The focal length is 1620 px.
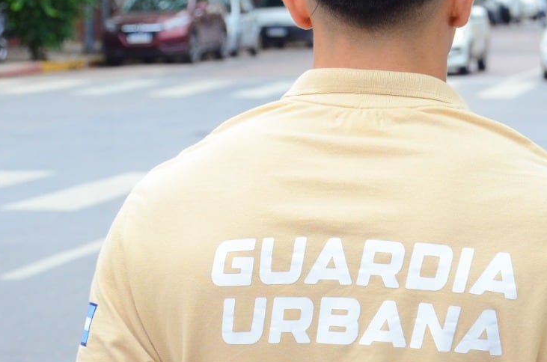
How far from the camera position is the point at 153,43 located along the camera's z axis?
107 feet

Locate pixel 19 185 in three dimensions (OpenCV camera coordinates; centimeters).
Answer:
(-214, 4, 1383)

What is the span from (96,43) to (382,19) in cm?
3813

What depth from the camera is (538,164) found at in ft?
6.27

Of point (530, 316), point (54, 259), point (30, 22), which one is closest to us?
point (530, 316)

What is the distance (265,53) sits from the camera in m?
39.9

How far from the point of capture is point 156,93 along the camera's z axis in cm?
2484

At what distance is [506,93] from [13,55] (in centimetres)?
1380

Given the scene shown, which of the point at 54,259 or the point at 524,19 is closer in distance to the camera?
the point at 54,259

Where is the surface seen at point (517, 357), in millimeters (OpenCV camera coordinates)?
(275, 199, 1824)

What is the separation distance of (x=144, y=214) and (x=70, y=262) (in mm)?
7911

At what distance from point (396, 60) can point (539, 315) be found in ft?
1.18

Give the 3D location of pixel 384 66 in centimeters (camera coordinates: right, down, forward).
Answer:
(13, -14, 195)

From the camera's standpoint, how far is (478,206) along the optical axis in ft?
6.01

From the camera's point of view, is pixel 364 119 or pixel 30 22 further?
pixel 30 22

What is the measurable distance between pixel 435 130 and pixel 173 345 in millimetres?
393

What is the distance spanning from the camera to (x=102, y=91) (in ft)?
82.8

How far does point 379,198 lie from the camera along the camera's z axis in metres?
1.84

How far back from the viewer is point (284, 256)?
1847mm

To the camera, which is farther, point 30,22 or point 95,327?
point 30,22

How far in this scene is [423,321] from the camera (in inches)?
71.4

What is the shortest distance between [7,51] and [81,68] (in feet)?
14.8

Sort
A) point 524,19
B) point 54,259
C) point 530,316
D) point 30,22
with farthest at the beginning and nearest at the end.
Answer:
point 524,19, point 30,22, point 54,259, point 530,316
